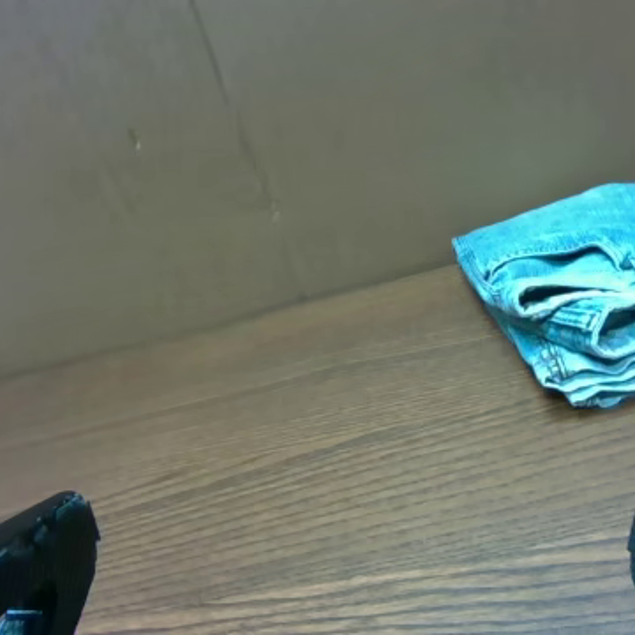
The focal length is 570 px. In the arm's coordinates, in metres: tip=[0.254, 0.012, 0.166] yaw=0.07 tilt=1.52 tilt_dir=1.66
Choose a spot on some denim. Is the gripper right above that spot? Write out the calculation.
Denim: at (607, 254)
Going straight down, the gripper lands: below the picture
Error right in the picture ≈ 0.157 m
Error up in the picture ≈ 0.350 m
Picture right, in the arm's axes = (cos(yaw), sin(yaw)) = (cos(0.07), sin(0.07)) = (0.998, 0.070)
Picture up, in the arm's axes = (-sin(yaw), cos(yaw)) = (-0.070, 0.998)
Move = error right * picture right + error up * picture up = 0.157 * (0.998, 0.070) + 0.350 * (-0.070, 0.998) = (0.132, 0.360) m
Goal = tip + move = (0.254, 0.012) + (0.132, 0.360) = (0.386, 0.372) m
Distance to move = sqrt(0.132^2 + 0.360^2) = 0.383 m
Lined up (within 0.02 m)? 0.383 >= 0.02, so no
